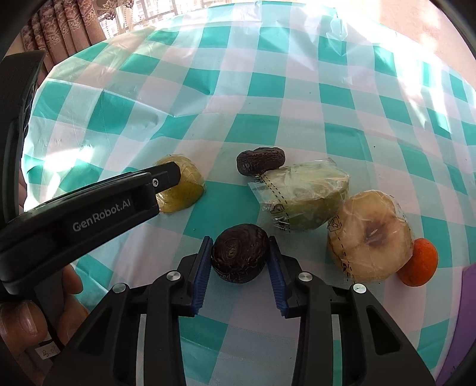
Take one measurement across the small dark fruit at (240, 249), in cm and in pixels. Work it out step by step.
Real size: about 3.6 cm
Edge pixels: (240, 224), (240, 283)
Apparent size = 283 - 224 = 59 px
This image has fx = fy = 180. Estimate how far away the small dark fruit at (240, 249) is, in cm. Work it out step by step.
Depth = focal length * real size / apparent size = 180 * 3.6 / 59 = 11.0 cm
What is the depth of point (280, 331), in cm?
9.5
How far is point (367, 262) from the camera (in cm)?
8.4
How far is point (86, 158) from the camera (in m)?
0.194
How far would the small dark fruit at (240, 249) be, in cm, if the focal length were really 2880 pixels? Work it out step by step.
Depth = focal length * real size / apparent size = 2880 * 3.6 / 59 = 175.7 cm
